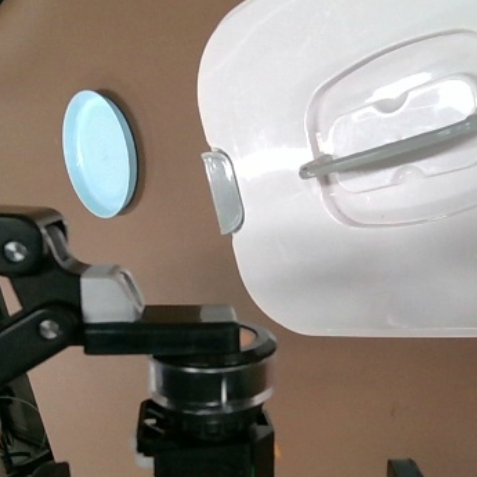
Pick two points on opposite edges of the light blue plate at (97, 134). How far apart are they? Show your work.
Actual size ≈ 18.4 cm
Edge pixels: (86, 90), (114, 214)
Apparent size = √((114 - 86)² + (214 - 90)²) = 127 px
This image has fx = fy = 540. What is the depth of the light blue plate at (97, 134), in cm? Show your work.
Distance from the camera = focal length · actual size / apparent size = 540 · 18.4 / 127 = 78.2 cm
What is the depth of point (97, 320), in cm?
21.0
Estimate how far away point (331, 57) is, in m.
0.325
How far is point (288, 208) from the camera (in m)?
0.381
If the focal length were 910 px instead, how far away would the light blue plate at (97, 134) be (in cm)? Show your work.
Distance from the camera = focal length · actual size / apparent size = 910 · 18.4 / 127 = 131.8 cm
